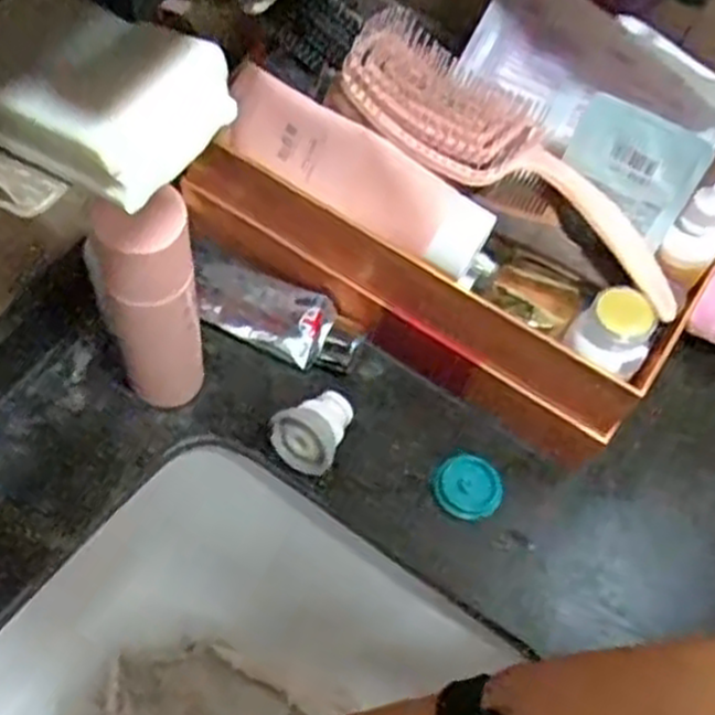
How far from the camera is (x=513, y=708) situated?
377 mm

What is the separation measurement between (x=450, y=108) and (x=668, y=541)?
31.8cm

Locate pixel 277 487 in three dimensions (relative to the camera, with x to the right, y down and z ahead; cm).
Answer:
(-5.3, 8.5, 56.3)

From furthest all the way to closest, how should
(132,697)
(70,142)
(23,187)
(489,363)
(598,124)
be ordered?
(132,697) → (489,363) → (598,124) → (23,187) → (70,142)

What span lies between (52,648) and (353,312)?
12.12 inches

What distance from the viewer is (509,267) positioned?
534mm

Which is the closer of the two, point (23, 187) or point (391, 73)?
point (23, 187)

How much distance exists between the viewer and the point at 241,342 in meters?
0.571

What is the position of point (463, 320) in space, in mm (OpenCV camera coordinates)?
(62, -21, 516)

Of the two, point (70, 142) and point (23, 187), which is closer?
point (70, 142)

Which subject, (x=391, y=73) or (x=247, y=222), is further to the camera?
(x=247, y=222)

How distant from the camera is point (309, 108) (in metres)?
0.505

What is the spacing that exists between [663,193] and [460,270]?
4.55 inches

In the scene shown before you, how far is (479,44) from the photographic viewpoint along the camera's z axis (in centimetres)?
53.3

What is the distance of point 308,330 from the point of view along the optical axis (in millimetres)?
569

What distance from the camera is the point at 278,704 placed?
1.764ft

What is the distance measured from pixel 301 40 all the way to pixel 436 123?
11.3 centimetres

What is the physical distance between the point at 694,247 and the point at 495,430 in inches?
6.57

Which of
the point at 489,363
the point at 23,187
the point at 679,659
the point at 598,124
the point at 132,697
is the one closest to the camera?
the point at 23,187

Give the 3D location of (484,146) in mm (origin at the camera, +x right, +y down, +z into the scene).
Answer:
(69, -115, 486)

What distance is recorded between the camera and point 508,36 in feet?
1.761

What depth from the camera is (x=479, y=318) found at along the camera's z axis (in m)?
0.508
